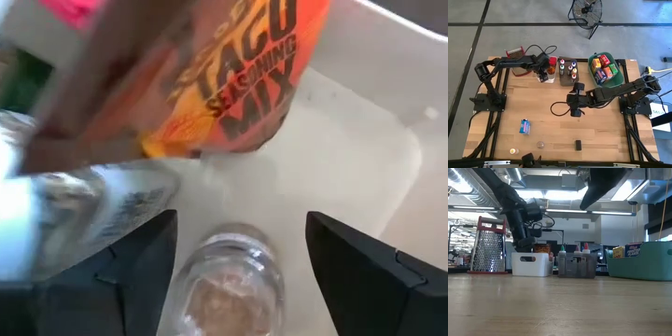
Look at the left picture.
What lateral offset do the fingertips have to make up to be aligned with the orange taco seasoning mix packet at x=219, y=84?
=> Left 0.8 cm.
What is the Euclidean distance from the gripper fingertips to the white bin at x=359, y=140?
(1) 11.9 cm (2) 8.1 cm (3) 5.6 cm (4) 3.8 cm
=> (2) 8.1 cm
